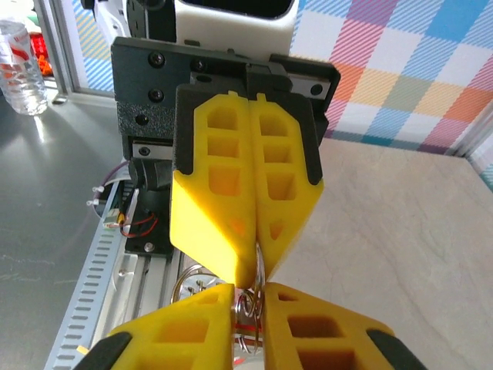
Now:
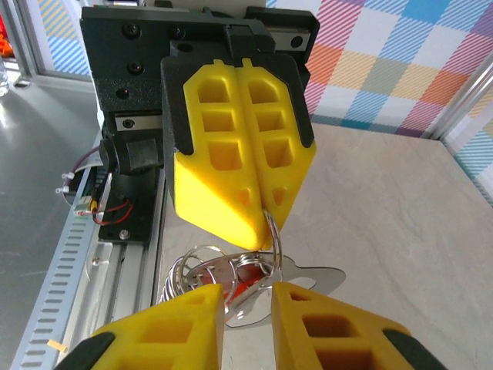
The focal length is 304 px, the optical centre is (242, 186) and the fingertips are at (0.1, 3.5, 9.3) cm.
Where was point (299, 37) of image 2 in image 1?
[319, 85]
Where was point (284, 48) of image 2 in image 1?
[303, 94]
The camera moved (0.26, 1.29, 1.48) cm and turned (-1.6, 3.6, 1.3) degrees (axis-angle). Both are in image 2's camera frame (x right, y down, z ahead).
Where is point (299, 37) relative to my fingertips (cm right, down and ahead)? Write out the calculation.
In image 1: (319, 85)
Lens distortion: small
With the camera's turn undone = (319, 85) rotated by (1.6, -3.6, -1.3) degrees = (297, 75)
Disparity in y = 75 - 37 = 38 px
Pixels from centre = 75 - 186 = -111 px
Depth = (focal length · move down - pixels from centre · move ahead) / disparity = (304 · 1.29 - (-111) · 1.48) / 38 = (392.16 - (-164.28)) / 38 = 556.44 / 38 = 14.6 cm
Right of the camera = (x - centre x) · depth / focal length = (299 - 242) · 14.6 / 304 = 2.7 cm
Down from the camera = (y - centre y) · depth / focal length = (37 - 186) · 14.6 / 304 = -7.2 cm
From the fingertips = (right, down, depth) - fingertips = (2.7, -7.2, 14.6) - (0.1, 3.5, 9.3) = (2.6, -10.7, 5.3) cm
Between the fingers? no
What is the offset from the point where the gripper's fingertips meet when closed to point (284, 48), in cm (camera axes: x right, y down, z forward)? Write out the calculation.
In image 1: (303, 94)
Lens distortion: small
With the camera's turn undone = (303, 94) rotated by (1.6, -3.6, -1.3) degrees = (282, 85)
Disparity in y = 85 - 48 = 37 px
Pixels from centre = 85 - 186 = -101 px
Depth = (focal length · move down - pixels from centre · move ahead) / disparity = (304 · 1.29 - (-101) · 1.48) / 37 = (392.16 - (-149.48)) / 37 = 541.64 / 37 = 14.6 cm
Right of the camera = (x - centre x) · depth / focal length = (284 - 242) · 14.6 / 304 = 2.0 cm
Down from the camera = (y - centre y) · depth / focal length = (48 - 186) · 14.6 / 304 = -6.6 cm
From the fingertips = (right, down, depth) - fingertips = (2.0, -6.6, 14.6) - (0.1, 3.5, 9.3) = (1.9, -10.1, 5.3) cm
Between the fingers? no
